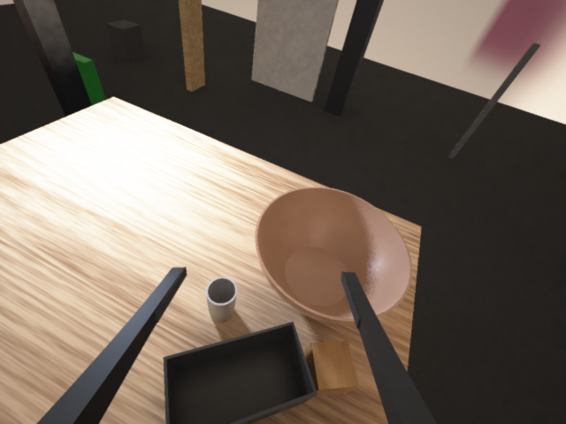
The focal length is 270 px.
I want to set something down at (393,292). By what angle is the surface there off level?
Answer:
69 degrees
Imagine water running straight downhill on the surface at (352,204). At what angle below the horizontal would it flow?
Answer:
75 degrees
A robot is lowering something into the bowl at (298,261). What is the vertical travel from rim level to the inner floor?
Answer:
0.101 m
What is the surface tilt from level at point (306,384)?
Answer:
89 degrees
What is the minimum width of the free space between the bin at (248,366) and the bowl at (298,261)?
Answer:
0.015 m
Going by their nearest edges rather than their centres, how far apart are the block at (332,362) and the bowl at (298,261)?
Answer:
0.023 m
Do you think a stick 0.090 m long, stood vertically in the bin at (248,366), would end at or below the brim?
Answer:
no
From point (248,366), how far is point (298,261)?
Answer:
0.188 m
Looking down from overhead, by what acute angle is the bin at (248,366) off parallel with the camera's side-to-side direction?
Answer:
18 degrees
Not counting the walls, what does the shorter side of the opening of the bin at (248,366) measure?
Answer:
0.077 m
